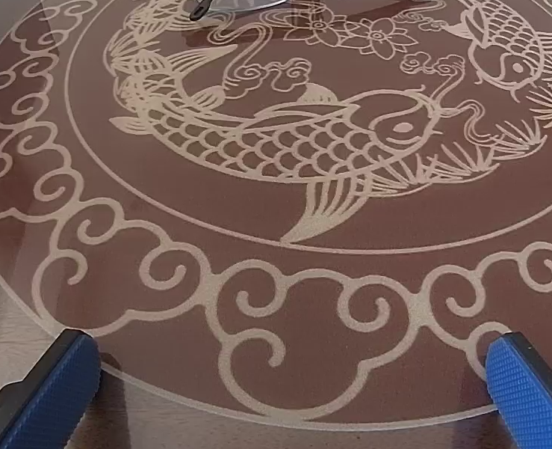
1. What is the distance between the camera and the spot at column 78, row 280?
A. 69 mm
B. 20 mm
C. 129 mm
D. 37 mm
C
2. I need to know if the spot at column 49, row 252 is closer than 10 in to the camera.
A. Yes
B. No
A
